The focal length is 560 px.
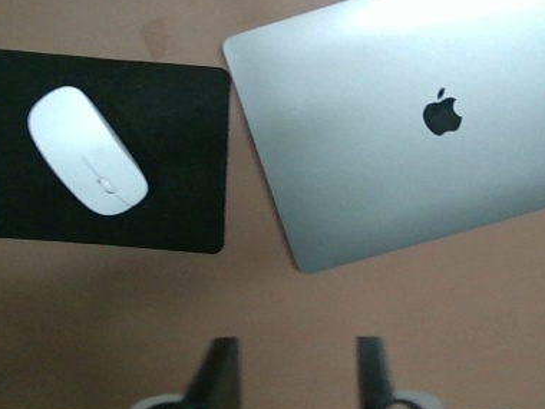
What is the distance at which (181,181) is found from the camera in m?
0.481

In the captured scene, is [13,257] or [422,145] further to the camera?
[13,257]

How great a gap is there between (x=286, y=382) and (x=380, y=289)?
0.418ft

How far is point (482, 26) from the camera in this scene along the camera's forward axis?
412mm

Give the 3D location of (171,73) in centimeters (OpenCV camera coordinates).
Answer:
(-8.1, -10.6, 45.4)

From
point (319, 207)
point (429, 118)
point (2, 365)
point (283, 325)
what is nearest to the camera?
point (429, 118)

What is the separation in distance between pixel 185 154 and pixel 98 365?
22.0 cm

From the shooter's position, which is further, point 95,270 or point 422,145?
point 95,270

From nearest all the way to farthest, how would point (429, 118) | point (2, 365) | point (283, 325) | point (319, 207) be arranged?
point (429, 118) < point (319, 207) < point (283, 325) < point (2, 365)

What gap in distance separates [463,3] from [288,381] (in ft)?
1.203

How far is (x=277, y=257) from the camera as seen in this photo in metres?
0.495

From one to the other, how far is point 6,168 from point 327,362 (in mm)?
328

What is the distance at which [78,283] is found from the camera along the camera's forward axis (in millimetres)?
521

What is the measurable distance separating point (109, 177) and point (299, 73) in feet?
0.573

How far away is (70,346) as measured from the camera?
0.541 m

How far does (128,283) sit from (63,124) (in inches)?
5.95

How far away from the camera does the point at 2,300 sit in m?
0.533

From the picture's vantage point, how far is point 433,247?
0.479m

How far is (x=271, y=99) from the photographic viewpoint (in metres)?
0.445

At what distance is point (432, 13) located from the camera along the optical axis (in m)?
0.413

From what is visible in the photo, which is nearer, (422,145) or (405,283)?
(422,145)

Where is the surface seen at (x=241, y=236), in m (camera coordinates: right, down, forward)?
(-0.025, 0.026, 0.492)

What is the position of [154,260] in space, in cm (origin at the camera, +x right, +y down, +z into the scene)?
(-10.2, 4.8, 50.7)
